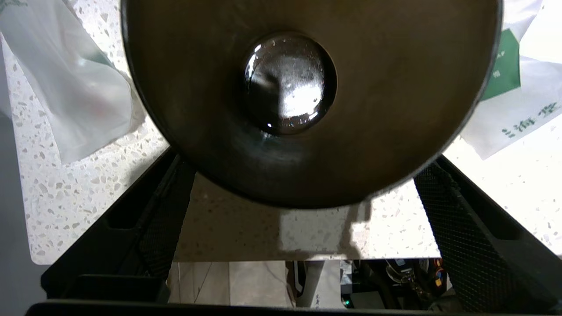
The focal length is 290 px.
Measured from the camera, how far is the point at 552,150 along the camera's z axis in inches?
7.03

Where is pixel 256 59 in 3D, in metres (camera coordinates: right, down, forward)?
(-0.014, -0.057, 0.159)

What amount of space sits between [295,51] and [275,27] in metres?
0.018

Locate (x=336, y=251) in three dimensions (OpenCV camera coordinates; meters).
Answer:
(0.037, 0.059, 0.186)

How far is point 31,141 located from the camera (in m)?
0.170

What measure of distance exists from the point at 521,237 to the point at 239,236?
142mm

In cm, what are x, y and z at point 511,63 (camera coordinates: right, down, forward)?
(10.6, -4.5, 12.9)

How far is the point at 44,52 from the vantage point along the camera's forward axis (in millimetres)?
147

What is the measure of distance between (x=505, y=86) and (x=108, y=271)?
0.565ft

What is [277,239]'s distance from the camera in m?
0.184

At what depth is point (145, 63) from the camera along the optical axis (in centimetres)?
6.3

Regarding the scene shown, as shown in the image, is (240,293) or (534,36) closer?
(534,36)

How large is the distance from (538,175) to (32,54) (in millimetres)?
305

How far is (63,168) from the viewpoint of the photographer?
17.3cm

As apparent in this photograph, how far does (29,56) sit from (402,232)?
239mm

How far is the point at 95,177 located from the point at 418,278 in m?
0.367

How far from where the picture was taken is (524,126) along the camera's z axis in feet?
0.488

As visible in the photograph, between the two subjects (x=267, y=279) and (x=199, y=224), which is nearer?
(x=199, y=224)

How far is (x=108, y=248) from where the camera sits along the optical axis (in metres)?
0.073

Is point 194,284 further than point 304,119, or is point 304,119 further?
point 194,284

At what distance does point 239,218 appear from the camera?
0.592 ft

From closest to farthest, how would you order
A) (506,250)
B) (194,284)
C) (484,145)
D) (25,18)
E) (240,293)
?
1. (506,250)
2. (25,18)
3. (484,145)
4. (194,284)
5. (240,293)

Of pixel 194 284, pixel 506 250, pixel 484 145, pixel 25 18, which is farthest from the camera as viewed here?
pixel 194 284
